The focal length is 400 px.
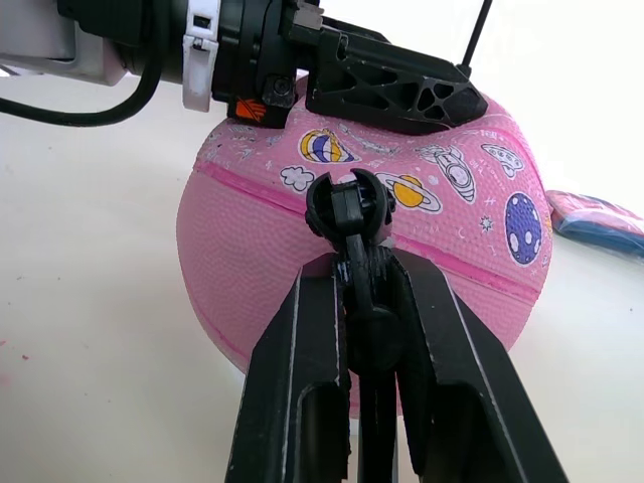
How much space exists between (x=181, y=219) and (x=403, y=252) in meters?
0.096

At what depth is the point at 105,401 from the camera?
0.191 metres

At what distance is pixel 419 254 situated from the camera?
119mm

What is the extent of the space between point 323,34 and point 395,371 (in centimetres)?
11.4

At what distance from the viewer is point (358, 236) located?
85mm

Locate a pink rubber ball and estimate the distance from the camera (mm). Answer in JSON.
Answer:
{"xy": [384, 235], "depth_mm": 93}

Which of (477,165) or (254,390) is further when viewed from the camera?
(477,165)

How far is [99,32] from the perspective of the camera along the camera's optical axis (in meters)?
0.137

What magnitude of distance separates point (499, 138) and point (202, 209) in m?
0.113

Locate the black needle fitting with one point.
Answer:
[352, 206]

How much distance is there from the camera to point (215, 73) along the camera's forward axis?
0.491 ft

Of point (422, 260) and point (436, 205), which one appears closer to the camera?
point (422, 260)

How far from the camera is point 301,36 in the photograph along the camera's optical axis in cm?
13.8

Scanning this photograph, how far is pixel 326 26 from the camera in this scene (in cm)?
14.2

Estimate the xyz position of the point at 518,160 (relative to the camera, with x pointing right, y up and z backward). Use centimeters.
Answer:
(7.4, 2.9, -14.6)

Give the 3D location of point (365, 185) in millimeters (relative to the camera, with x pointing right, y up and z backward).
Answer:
(11, 12, -93)

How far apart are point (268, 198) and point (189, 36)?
0.067 metres

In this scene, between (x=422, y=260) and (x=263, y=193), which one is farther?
(x=263, y=193)

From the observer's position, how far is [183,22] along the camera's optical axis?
141mm
